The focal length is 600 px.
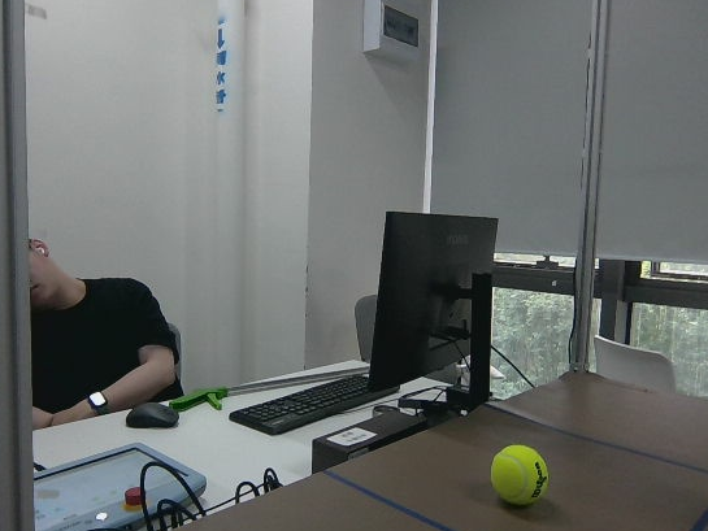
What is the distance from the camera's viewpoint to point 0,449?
0.487 metres

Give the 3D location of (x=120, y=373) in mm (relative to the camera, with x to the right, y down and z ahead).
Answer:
(-624, 288, 1593)

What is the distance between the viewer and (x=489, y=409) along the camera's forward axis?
1.148 m

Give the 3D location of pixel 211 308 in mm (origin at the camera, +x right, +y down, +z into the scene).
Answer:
(-642, 193, 2696)

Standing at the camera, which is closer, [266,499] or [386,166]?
[266,499]

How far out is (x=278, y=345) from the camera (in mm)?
2548

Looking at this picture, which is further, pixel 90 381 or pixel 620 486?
pixel 90 381

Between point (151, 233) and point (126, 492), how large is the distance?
1.866 metres

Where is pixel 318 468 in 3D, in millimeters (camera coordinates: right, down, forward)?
(-58, 337, 992)

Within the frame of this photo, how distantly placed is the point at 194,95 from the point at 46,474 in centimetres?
206.7

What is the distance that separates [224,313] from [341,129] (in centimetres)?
95.1

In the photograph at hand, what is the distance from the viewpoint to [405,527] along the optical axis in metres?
0.687

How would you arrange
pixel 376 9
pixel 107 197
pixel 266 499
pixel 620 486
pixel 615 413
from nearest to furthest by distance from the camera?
1. pixel 266 499
2. pixel 620 486
3. pixel 615 413
4. pixel 107 197
5. pixel 376 9

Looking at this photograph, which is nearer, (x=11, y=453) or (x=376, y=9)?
(x=11, y=453)

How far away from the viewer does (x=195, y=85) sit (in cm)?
269.9

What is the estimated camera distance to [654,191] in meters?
2.377

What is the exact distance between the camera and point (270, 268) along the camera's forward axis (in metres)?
2.572

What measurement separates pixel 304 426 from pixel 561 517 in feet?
2.191

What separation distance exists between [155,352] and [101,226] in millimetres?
1011

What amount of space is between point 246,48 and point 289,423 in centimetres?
190.6

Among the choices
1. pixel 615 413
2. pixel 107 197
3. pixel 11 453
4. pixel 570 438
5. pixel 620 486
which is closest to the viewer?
pixel 11 453

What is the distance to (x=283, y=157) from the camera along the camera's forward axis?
99.24 inches

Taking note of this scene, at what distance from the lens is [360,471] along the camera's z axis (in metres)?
0.842
